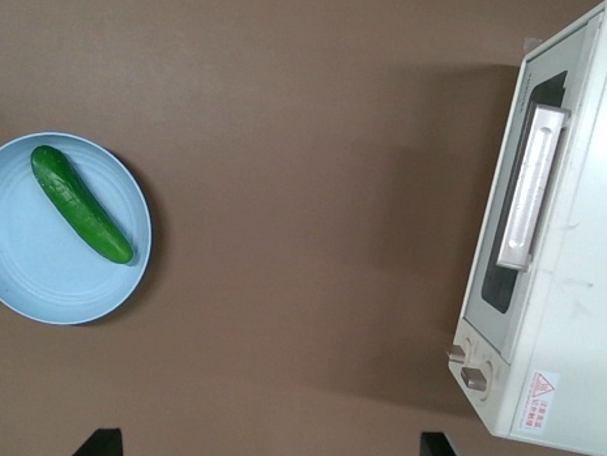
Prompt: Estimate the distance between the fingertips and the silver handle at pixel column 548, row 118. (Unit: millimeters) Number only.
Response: 357

